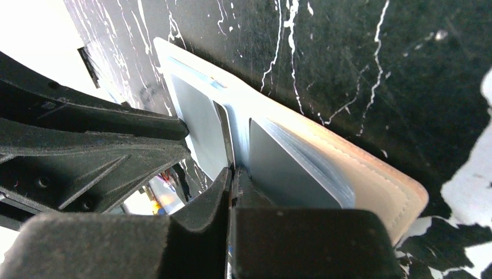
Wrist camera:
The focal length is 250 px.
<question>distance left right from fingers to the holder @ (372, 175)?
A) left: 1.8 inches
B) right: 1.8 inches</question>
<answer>B) right: 1.8 inches</answer>
